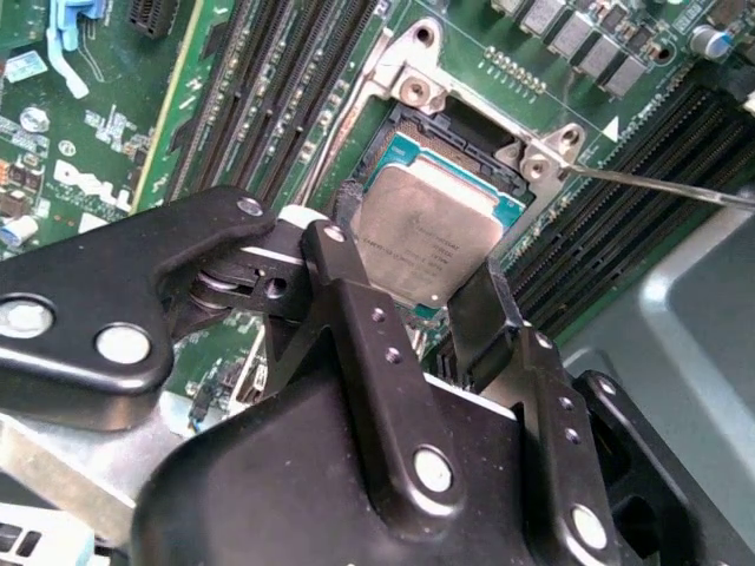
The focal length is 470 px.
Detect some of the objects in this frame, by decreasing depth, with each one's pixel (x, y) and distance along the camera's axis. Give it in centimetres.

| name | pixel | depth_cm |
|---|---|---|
| black RAM slot | [602, 239] | 16.8 |
| grey metal panel | [681, 341] | 15.9 |
| black RAM slot | [194, 149] | 14.8 |
| green computer motherboard | [110, 112] | 14.6 |
| silver cylindrical capacitor | [33, 119] | 14.5 |
| black RAM slot | [291, 71] | 13.6 |
| black RAM slot | [293, 54] | 13.3 |
| metal CPU socket bracket | [406, 68] | 13.3 |
| black RAM slot | [261, 45] | 13.2 |
| black RAM slot | [355, 18] | 12.7 |
| silver cylindrical capacitor | [707, 41] | 12.6 |

